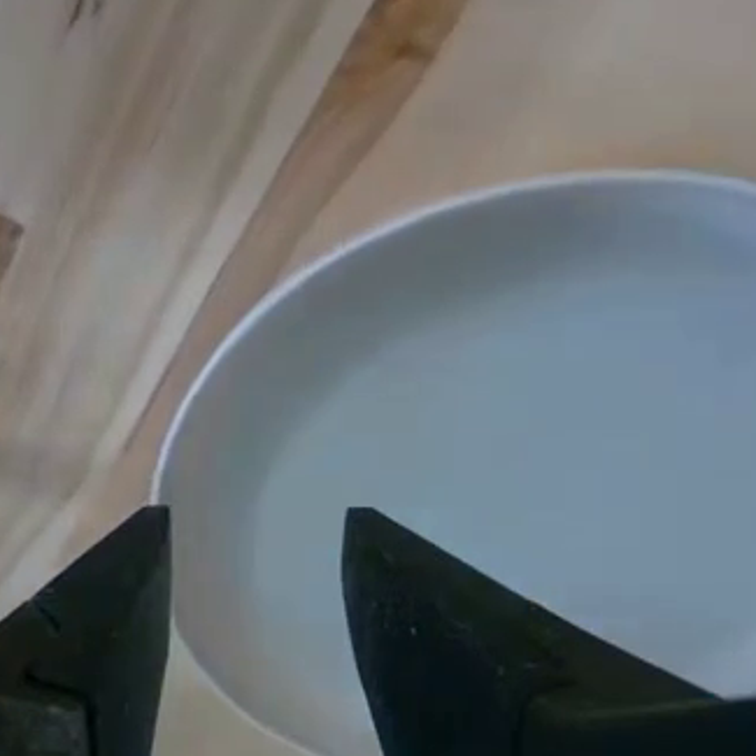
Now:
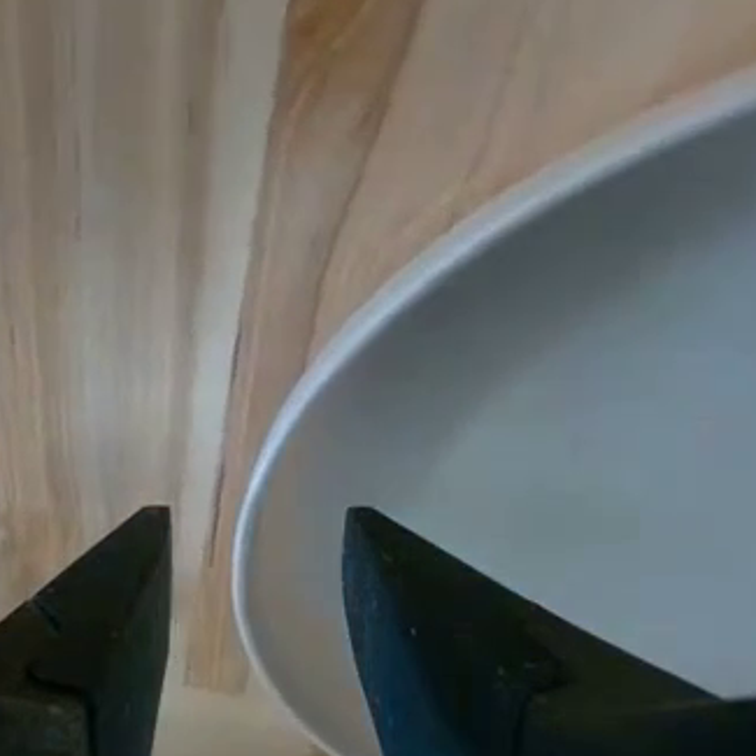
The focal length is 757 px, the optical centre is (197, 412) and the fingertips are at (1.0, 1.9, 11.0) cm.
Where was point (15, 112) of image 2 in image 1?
[147, 50]
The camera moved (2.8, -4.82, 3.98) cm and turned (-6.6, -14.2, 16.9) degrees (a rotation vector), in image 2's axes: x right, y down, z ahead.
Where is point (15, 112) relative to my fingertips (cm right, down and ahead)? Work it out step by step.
In image 1: (147, 50)
Lens distortion: small
With the camera's turn undone = (147, 50) rotated by (6.6, 14.2, -16.9) degrees = (212, -57)
Shift in x = 212 − 15 = 197 px
Pixels from centre = 212 − 197 = 15 px
Depth = (focal length × move right − pixels from centre × move ahead) / shift = (757 × 2.8 − 15 × 3.98) / 197 = (2119.6 − 59.7) / 197 = 2059.9 / 197 = 10.5 cm
Right of the camera = (x − centre x) × depth / focal length = (15 − 197) × 10.5 / 757 = -2.5 cm
Down from the camera = (y − centre y) × depth / focal length = (112 − 412) × 10.5 / 757 = -4.2 cm
Offset = (right, down, depth) − fingertips = (-2.5, -4.2, 10.5) − (1.0, 1.9, 11.0) = (-3.5, -6.1, -0.5) cm
Would closing now pinch that exact spot? no
